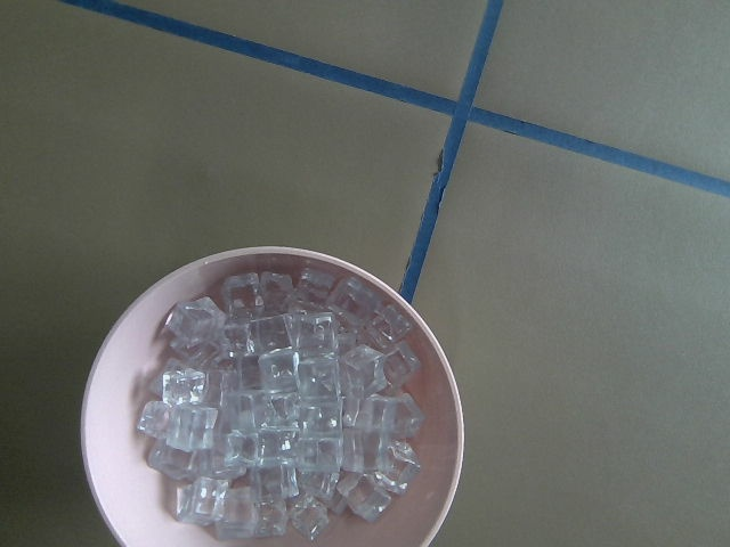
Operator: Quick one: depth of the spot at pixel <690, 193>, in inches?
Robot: Approximately 14 inches.
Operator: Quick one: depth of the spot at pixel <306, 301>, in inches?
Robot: Approximately 13 inches.
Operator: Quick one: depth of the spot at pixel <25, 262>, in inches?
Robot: Approximately 15 inches.
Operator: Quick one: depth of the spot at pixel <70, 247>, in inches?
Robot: Approximately 15 inches.
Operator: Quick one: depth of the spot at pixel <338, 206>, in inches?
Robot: Approximately 14 inches.
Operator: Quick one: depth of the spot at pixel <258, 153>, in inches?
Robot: Approximately 14 inches.
